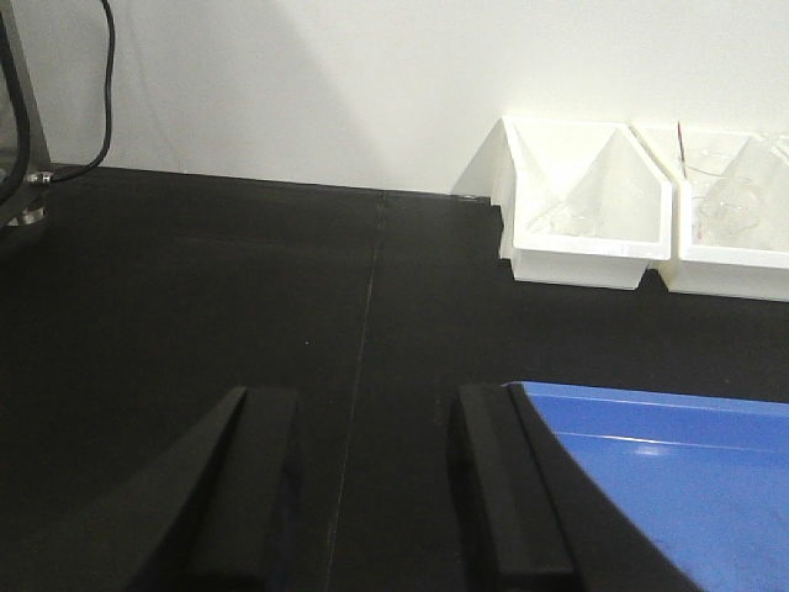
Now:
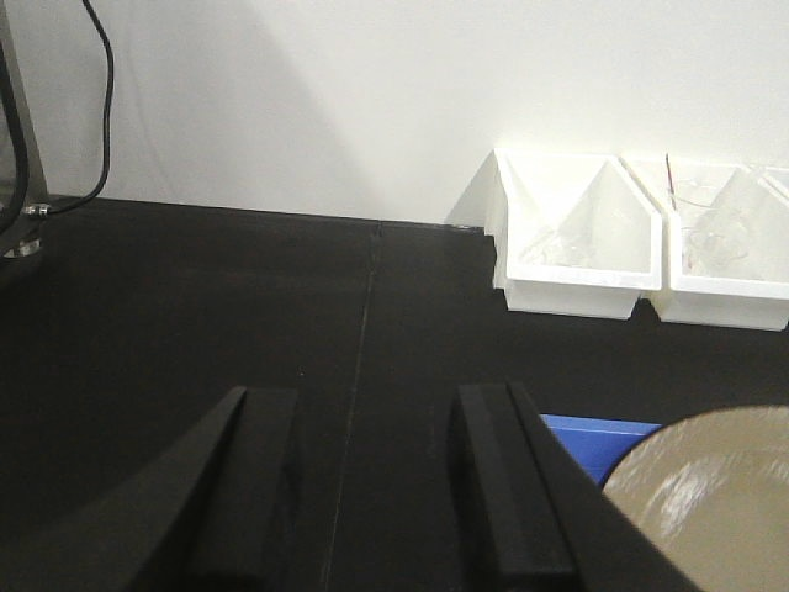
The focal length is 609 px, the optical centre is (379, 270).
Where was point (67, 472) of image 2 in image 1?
[74, 439]
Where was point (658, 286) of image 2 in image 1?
[667, 256]
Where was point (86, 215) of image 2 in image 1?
[89, 183]
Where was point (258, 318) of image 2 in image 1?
[263, 288]
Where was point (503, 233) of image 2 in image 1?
[510, 203]
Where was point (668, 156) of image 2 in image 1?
[680, 124]
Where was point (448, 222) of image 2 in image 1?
[454, 192]
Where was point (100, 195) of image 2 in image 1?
[102, 164]
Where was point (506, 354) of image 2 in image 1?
[512, 324]
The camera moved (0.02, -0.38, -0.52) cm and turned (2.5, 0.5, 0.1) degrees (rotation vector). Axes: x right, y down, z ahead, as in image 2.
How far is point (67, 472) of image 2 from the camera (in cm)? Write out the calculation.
In image 1: (74, 439)
Lens distortion: small
Without the rotation = (74, 439) rotated by (-2.5, -0.5, -0.1) degrees = (64, 469)
Parallax in x = 64 - 67 = -3 px, too small to triangulate
Depth by eye ≈ 44.6 cm
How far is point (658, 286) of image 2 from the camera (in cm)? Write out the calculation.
In image 1: (667, 256)
Lens distortion: small
Without the rotation = (667, 256) rotated by (-2.5, -0.5, -0.1) degrees = (661, 282)
Parallax in y = 282 - 286 = -4 px, too small to triangulate
Depth by eye ≈ 60.9 cm
